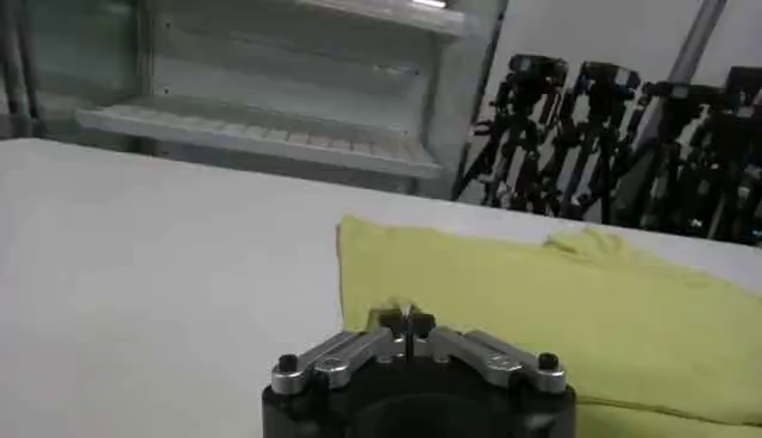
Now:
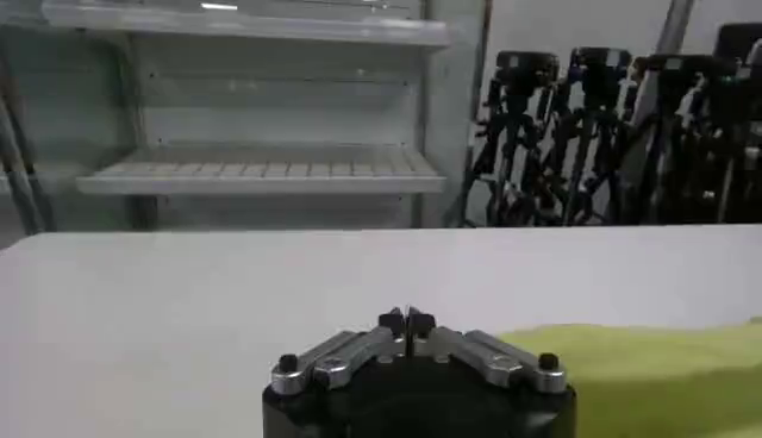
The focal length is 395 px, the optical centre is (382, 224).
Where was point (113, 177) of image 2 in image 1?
[115, 115]
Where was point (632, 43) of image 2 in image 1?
[645, 70]
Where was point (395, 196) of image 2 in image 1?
[391, 182]
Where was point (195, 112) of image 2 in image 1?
[206, 69]
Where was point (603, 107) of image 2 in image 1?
[606, 124]
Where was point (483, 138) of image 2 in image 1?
[485, 137]
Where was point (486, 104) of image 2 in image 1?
[493, 103]
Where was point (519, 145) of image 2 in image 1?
[519, 147]
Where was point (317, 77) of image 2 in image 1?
[331, 54]
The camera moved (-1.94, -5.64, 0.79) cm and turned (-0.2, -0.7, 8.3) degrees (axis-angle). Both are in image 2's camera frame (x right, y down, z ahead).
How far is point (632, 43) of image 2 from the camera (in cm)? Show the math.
Match in image 1: (645, 70)
Lens distortion: small
Without the rotation = (645, 70) rotated by (0.2, 0.7, -8.3) degrees = (627, 30)
Parallax in y = 30 - 43 = -13 px
Pixels from centre = 30 - 224 = -194 px
Depth = (focal length * move down - pixels from centre * move ahead) / parallax = (395 * (-5.64) - (-194) * 0.79) / (-13) = (-2227.8 - (-153.26)) / (-13) = -2074.54 / (-13) = 159.6 cm
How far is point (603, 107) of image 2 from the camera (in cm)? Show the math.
Match in image 1: (606, 124)
Lens distortion: small
Without the rotation = (606, 124) rotated by (0.2, 0.7, -8.3) degrees = (596, 90)
Parallax in y = 90 - 107 = -17 px
Pixels from centre = 90 - 224 = -134 px
Depth = (focal length * move down - pixels from centre * move ahead) / parallax = (395 * (-5.64) - (-134) * 0.79) / (-17) = (-2227.8 - (-105.86)) / (-17) = -2121.94 / (-17) = 124.8 cm
